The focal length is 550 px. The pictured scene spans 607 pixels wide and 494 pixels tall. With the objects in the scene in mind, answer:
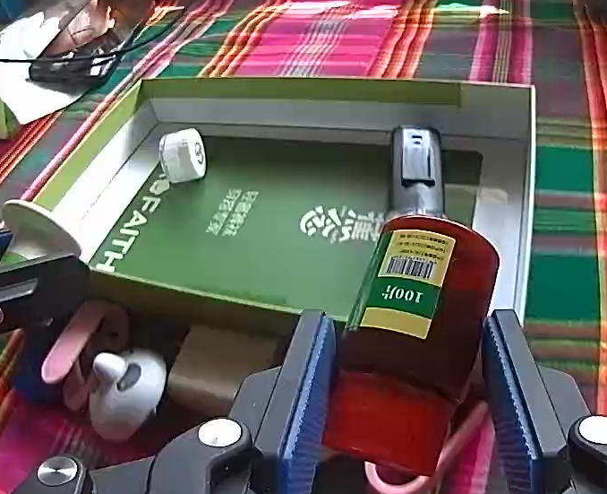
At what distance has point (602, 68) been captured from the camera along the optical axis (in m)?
0.303

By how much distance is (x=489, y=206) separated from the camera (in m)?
0.244

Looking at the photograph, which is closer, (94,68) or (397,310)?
(397,310)

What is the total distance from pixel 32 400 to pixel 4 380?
2.5 centimetres

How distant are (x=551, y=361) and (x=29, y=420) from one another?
0.223 metres

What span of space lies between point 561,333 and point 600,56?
220 mm

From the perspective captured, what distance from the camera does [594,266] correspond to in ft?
0.692

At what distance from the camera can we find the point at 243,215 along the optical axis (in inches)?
10.85

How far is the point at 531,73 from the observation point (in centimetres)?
31.2

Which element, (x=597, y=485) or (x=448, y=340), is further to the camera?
(x=448, y=340)

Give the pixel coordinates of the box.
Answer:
(527, 161)

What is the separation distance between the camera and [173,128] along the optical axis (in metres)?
0.344

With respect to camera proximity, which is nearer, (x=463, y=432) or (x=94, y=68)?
(x=463, y=432)

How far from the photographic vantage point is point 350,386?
11.0 cm

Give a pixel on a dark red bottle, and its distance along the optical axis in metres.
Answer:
[420, 332], 0.110 metres

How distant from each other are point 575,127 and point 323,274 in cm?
16.2

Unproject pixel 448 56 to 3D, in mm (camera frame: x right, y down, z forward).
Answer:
(94, -127, 342)

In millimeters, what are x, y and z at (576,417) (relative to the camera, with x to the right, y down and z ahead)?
(42, 28, 77)

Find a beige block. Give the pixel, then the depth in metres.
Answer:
[209,377], 0.198 metres

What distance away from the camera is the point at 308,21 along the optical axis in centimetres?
41.5
